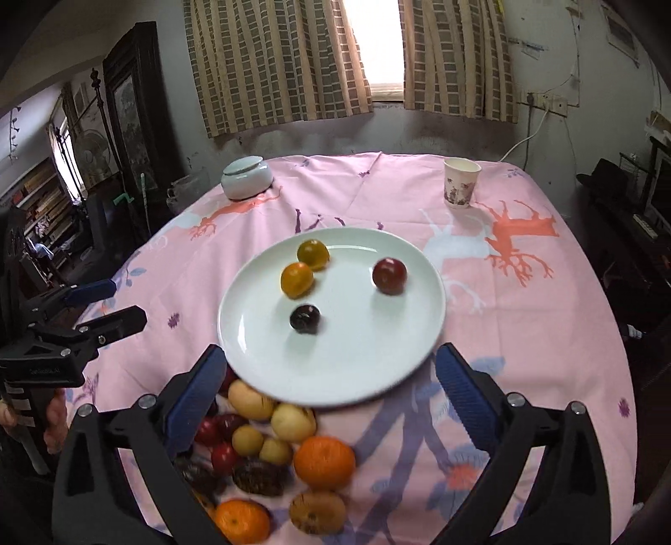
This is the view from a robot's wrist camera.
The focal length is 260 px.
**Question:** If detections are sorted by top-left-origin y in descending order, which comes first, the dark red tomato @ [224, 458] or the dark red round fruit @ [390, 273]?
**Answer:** The dark red tomato.

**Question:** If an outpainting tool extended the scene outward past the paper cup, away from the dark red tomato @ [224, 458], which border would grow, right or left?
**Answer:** Right.

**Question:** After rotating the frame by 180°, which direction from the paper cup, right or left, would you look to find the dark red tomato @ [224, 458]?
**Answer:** Right.

